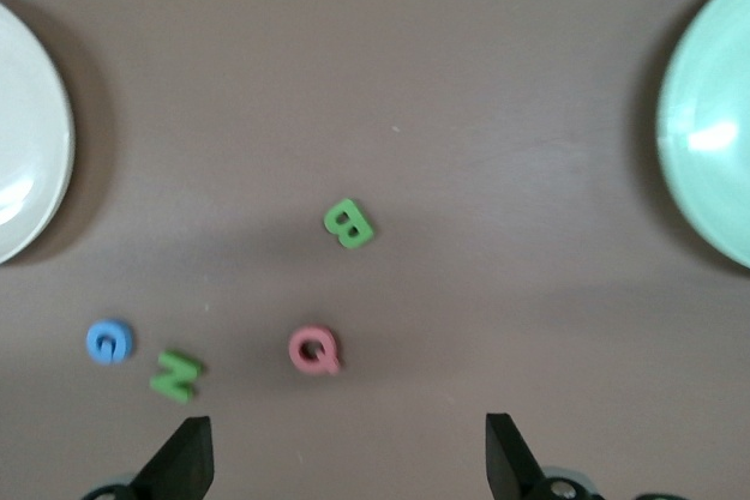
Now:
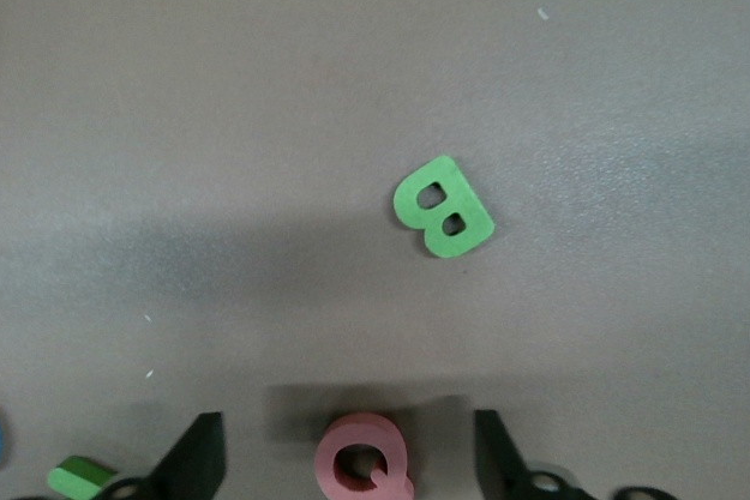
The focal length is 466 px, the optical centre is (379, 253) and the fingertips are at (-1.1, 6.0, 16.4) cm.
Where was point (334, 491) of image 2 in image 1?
[298, 362]
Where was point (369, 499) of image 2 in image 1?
[316, 367]
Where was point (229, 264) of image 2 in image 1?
[246, 251]
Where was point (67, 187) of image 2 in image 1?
[164, 212]
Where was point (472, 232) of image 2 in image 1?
[362, 236]
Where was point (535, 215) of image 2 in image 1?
[393, 227]
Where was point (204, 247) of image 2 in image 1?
[233, 242]
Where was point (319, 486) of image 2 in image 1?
[291, 359]
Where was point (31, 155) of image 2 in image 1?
[145, 196]
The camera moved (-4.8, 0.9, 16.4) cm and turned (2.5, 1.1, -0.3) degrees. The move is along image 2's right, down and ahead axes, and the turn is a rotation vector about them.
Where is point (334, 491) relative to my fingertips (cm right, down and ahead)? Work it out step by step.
Same point in image 1: (298, 362)
Lens distortion: small
With the camera's turn undone = (298, 362) rotated by (-2.5, -1.1, 0.3) degrees = (287, 384)
Disparity in y = 384 - 491 = -107 px
Pixels from centre = 384 - 253 = 131 px
Depth = (focal length · move down - pixels from centre · move ahead) / disparity = (466 · 0.9 - 131 · 16.4) / (-107) = (419.4 - 2148.4) / (-107) = -1729 / (-107) = 16.2 cm
Right of the camera = (x - centre x) · depth / focal length = (334 - 379) · 16.2 / 466 = -1.6 cm
Down from the camera = (y - centre y) · depth / focal length = (491 - 253) · 16.2 / 466 = 8.3 cm
From the fingertips = (right, down, depth) - fingertips = (-1.6, 8.3, 16.2) - (-1.1, 6.0, 16.4) = (-0.5, 2.3, -0.2) cm
Would closing now pinch that exact spot? no
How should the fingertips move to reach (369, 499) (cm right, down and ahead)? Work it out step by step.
Same point in image 1: (316, 367)
Lens distortion: small
With the camera's turn undone = (316, 367) rotated by (-2.5, -1.1, 0.3) degrees = (305, 389)
Disparity in y = 389 - 499 = -110 px
Pixels from centre = 389 - 253 = 136 px
Depth = (focal length · move down - pixels from centre · move ahead) / disparity = (466 · 0.9 - 136 · 16.4) / (-110) = (419.4 - 2230.4) / (-110) = -1811 / (-110) = 16.5 cm
Right of the camera = (x - centre x) · depth / focal length = (369 - 379) · 16.5 / 466 = -0.4 cm
Down from the camera = (y - centre y) · depth / focal length = (499 - 253) · 16.5 / 466 = 8.7 cm
From the fingertips = (right, down, depth) - fingertips = (-0.4, 8.7, 16.5) - (-1.1, 6.0, 16.4) = (0.7, 2.7, 0.1) cm
Would closing now pinch that exact spot? no
